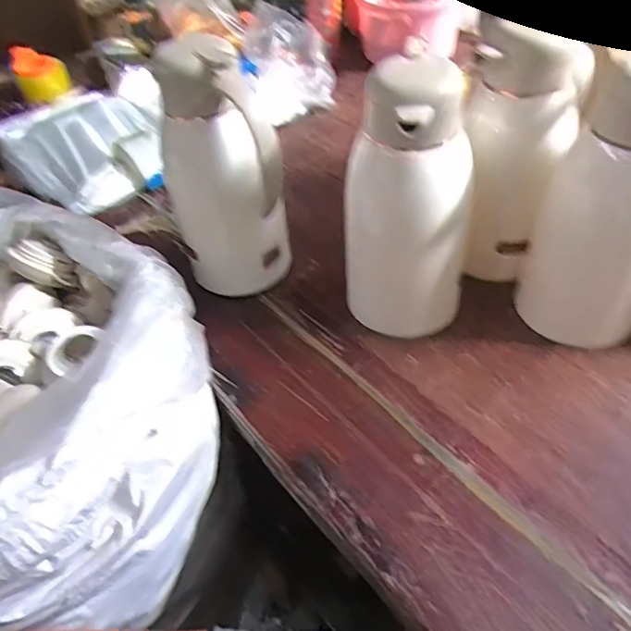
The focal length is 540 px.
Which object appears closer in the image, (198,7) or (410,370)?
(410,370)

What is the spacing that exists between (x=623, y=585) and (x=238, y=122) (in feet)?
1.774

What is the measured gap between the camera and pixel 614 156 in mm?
493

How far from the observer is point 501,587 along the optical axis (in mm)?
449

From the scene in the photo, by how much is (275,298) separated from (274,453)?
0.217 metres

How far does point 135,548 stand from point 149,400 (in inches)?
5.59

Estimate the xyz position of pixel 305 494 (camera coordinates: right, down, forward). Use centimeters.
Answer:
(-0.9, 17.0, 51.7)

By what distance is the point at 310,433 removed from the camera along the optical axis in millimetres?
551

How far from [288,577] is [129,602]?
438 millimetres

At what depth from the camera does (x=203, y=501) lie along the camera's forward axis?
56.7 cm

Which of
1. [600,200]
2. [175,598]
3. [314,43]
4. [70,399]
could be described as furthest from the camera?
[314,43]

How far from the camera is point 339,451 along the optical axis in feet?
1.753

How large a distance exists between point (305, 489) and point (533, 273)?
0.349 m

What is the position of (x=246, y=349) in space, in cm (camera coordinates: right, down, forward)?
(-7.9, 3.9, 62.0)

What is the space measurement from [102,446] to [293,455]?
181 mm

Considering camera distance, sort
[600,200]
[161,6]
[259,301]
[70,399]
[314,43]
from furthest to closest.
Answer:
[161,6], [314,43], [259,301], [600,200], [70,399]

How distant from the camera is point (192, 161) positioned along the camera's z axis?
1.982 feet

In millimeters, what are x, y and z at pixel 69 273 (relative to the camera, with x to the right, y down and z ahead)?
(-287, -49, 635)

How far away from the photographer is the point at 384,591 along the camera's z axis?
45.7cm

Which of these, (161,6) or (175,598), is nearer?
(175,598)

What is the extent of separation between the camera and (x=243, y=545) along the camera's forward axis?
2.865 feet

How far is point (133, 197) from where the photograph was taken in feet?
2.757
